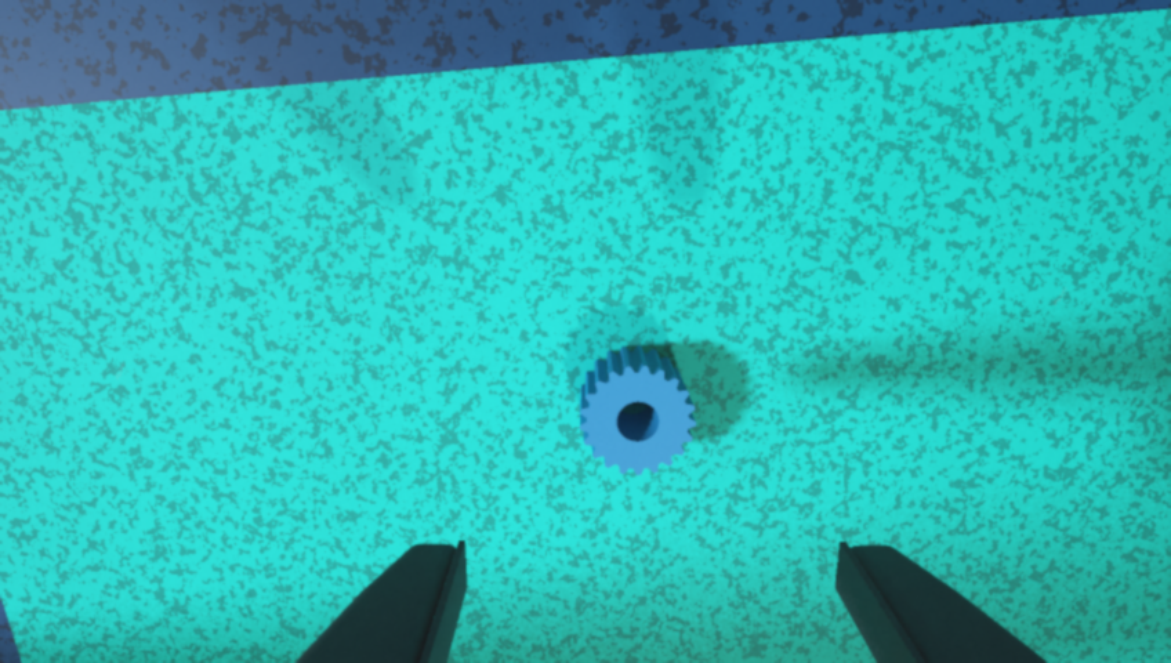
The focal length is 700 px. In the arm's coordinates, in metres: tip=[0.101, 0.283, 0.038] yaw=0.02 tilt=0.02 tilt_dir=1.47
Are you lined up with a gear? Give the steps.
Gear: at (644, 427)
Going straight down, the gripper lands at: (622, 391)
Error right in the image ≈ 0.005 m
Error up in the image ≈ -0.006 m
Image right, in the arm's axes = (cos(yaw), sin(yaw)) = (cos(0.02), sin(0.02)) = (1.000, 0.020)
Image up, in the arm's axes = (-sin(yaw), cos(yaw)) = (-0.020, 1.000)
Move = error right × image right + error up × image up = 0.005 × (1.000, 0.020) + (-0.006) × (-0.020, 1.000) = (0.005, -0.006) m
Goal = tip + move = (0.101, 0.283) + (0.005, -0.006) = (0.106, 0.277) m
Distance to move = √(0.005² + (-0.006)²) = 0.008 m
Lined up (within 0.02 m)? 0.008 < 0.02, so yes
